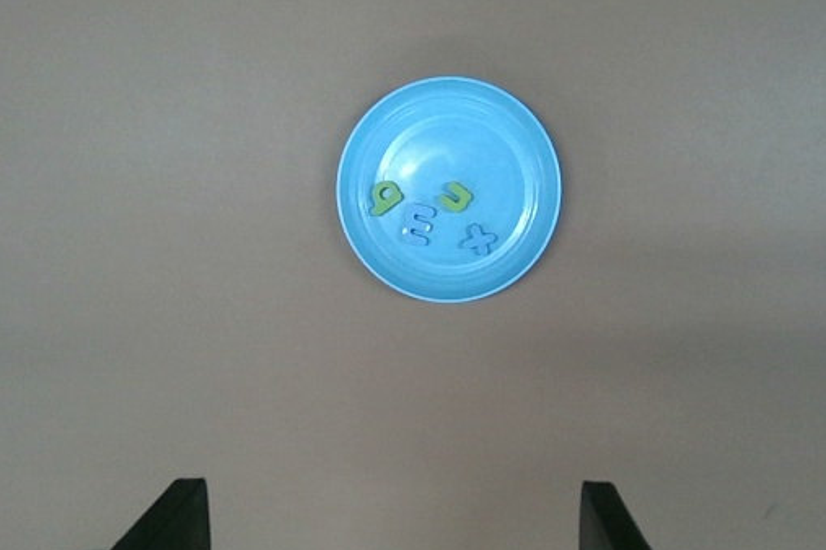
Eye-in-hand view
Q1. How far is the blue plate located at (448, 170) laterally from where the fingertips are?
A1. Right: 2.3 centimeters.

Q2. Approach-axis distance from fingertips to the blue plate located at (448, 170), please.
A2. 42.5 centimeters.

